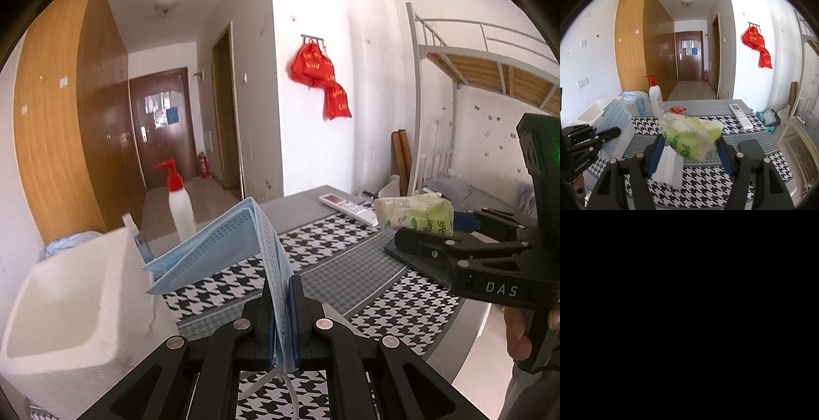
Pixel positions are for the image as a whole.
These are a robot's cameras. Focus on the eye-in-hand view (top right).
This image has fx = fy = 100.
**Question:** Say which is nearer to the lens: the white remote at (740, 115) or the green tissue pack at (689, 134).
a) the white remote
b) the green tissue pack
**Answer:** b

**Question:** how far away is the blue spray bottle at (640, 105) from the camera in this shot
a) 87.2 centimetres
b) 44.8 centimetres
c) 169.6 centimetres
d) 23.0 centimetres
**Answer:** b

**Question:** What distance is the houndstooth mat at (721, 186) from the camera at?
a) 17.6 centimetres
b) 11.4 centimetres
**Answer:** a

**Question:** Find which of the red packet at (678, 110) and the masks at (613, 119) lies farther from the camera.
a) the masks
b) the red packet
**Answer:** b

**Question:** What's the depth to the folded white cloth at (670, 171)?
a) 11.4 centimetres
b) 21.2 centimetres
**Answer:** b

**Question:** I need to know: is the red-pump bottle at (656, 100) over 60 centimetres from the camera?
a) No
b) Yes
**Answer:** a

